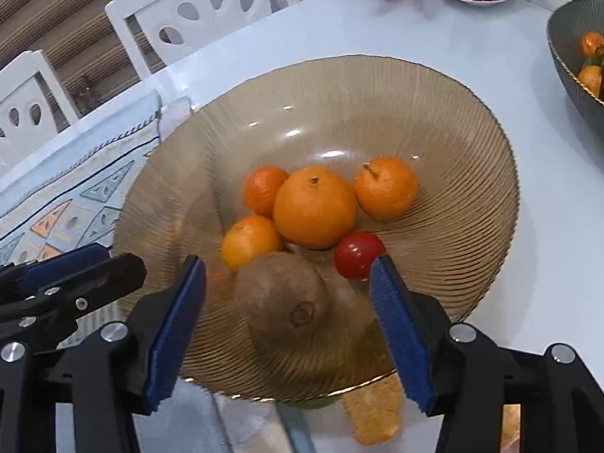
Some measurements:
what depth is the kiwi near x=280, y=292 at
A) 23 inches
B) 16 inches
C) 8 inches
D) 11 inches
C

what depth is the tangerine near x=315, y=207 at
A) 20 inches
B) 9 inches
B

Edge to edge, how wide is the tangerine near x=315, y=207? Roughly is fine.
2 inches

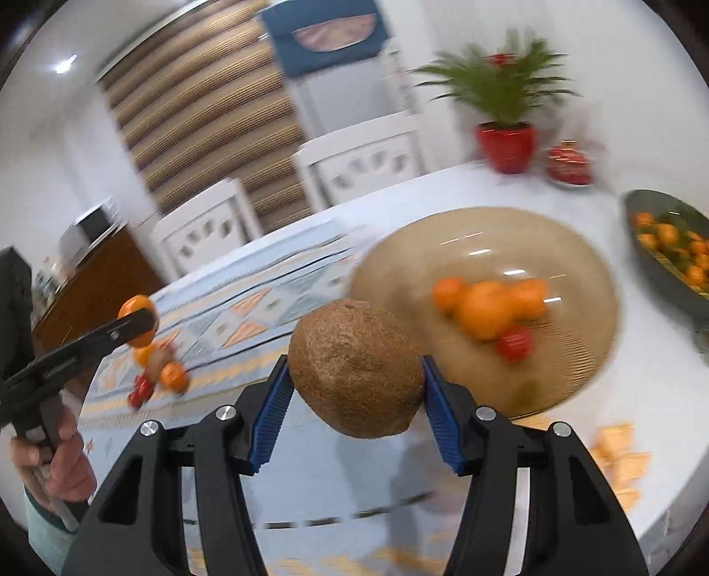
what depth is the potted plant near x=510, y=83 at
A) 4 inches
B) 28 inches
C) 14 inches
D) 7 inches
C

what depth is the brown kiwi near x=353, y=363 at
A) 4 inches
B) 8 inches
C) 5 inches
A

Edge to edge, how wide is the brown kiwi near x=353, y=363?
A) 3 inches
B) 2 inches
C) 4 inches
B

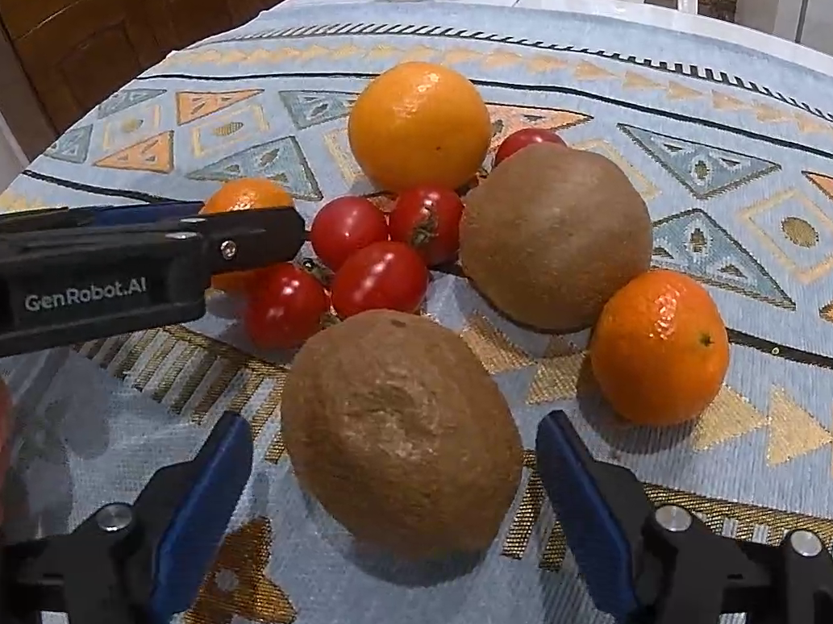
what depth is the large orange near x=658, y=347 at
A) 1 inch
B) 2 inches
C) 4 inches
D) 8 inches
C

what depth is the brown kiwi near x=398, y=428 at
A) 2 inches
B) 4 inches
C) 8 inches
B

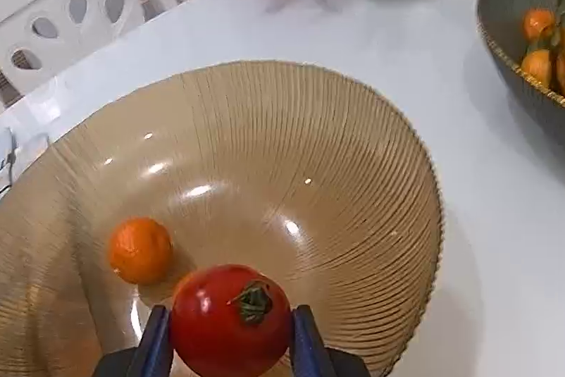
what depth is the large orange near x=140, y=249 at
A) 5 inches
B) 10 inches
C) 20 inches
B

